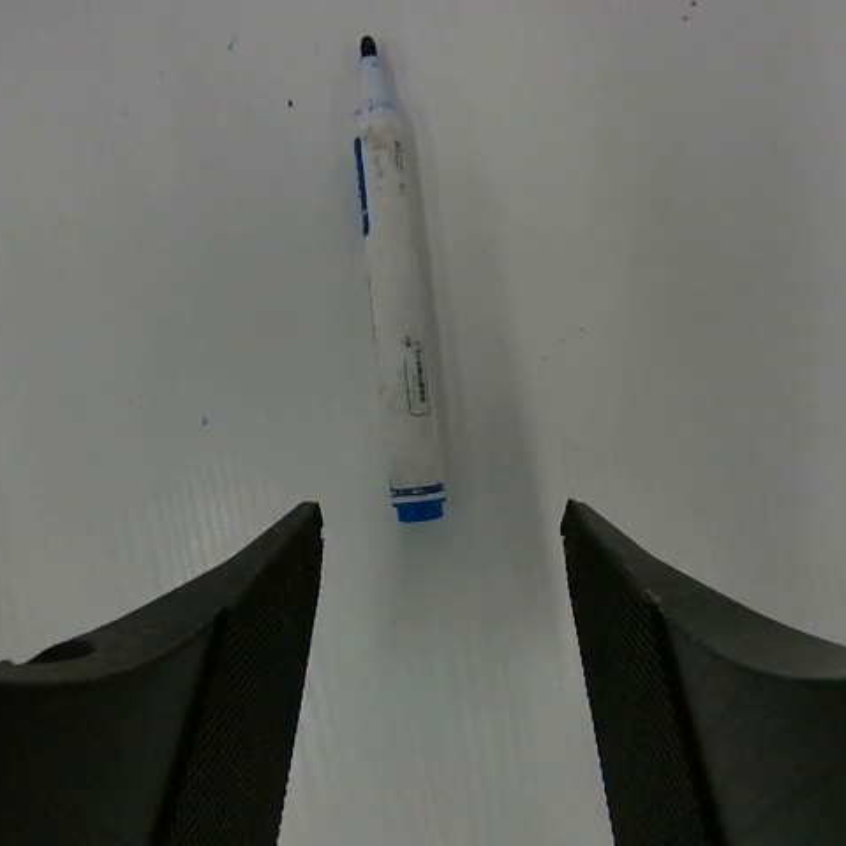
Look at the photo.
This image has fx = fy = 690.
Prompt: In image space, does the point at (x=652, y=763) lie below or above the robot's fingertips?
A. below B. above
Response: A.

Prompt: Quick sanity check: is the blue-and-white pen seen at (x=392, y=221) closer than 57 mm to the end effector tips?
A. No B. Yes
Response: A.

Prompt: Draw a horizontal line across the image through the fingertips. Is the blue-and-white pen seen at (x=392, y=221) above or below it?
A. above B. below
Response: A.

